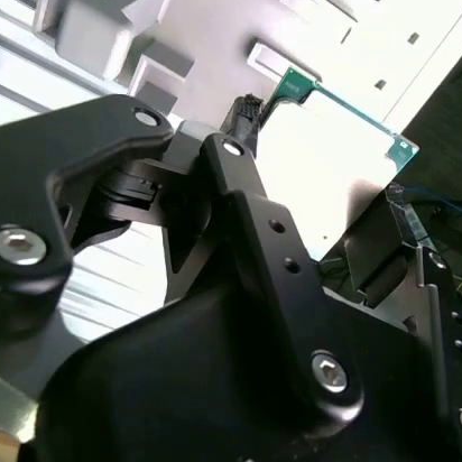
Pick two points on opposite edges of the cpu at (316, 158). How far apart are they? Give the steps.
Actual size ≈ 4.7 cm
Opposite edges: (263, 111), (367, 204)
Size in pixels = sqrt((367 - 263)^2 + (204 - 111)^2) = 140 px
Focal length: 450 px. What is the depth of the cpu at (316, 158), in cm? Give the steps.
Depth = focal length * actual size / size in pixels = 450 * 4.7 / 140 = 15.1 cm
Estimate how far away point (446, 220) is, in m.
1.35
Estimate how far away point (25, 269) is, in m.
0.06
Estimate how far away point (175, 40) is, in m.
0.33
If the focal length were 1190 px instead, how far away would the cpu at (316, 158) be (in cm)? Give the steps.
Depth = focal length * actual size / size in pixels = 1190 * 4.7 / 140 = 40.0 cm
